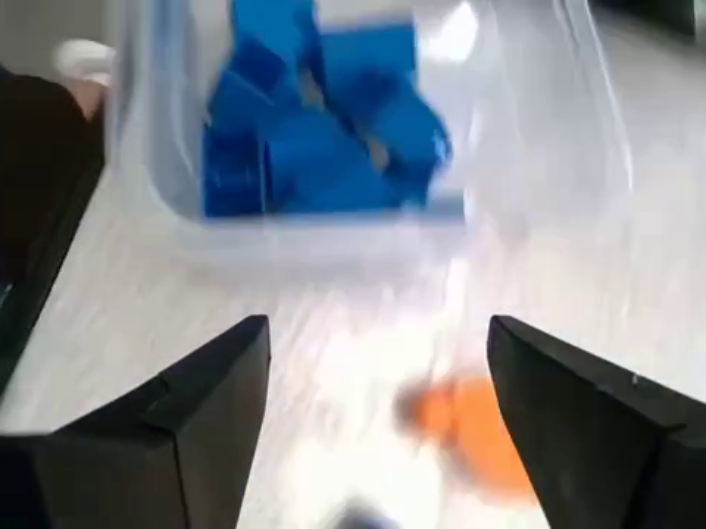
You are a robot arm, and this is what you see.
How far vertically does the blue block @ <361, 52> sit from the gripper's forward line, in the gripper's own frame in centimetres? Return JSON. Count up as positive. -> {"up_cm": 7.4}
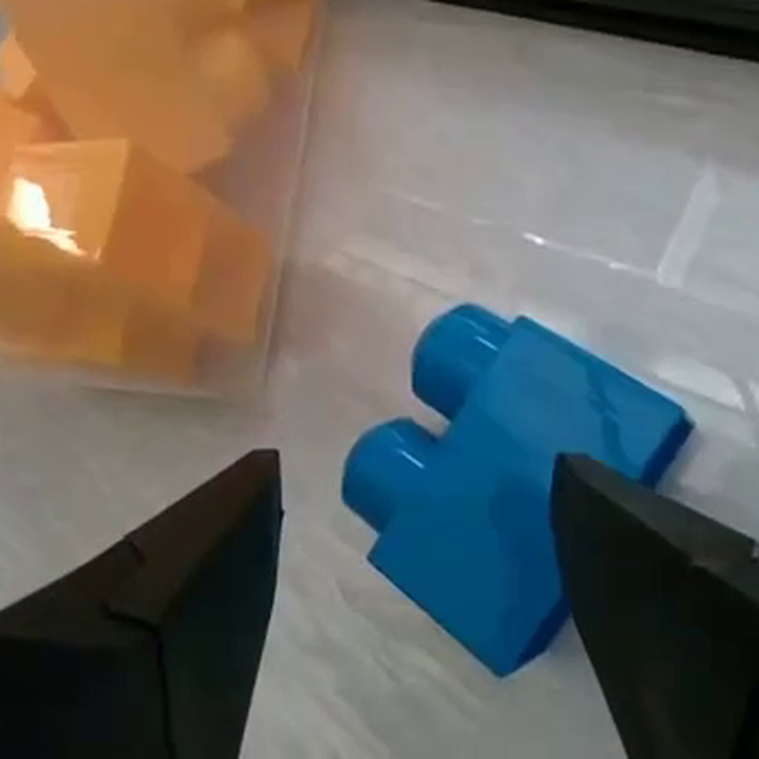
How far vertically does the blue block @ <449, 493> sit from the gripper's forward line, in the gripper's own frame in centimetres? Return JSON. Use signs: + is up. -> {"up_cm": -2.5}
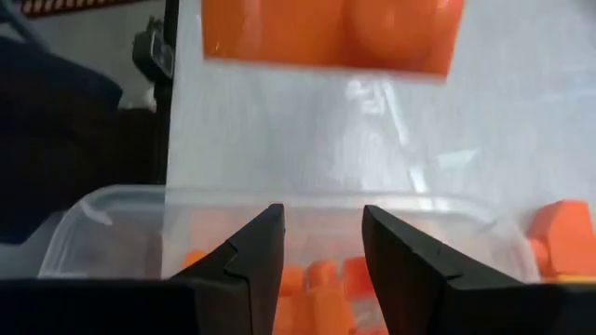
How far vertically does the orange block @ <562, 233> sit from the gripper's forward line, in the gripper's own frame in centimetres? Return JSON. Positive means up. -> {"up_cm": -8.7}
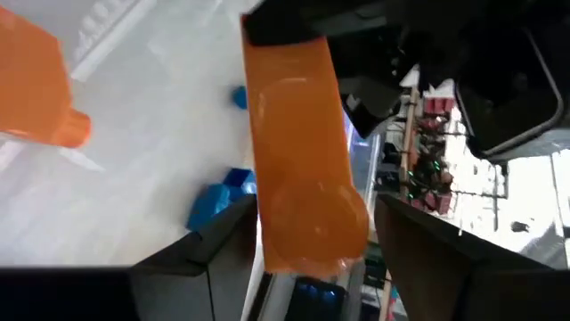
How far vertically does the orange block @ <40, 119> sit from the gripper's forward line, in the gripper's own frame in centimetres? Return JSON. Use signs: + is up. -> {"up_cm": 1.9}
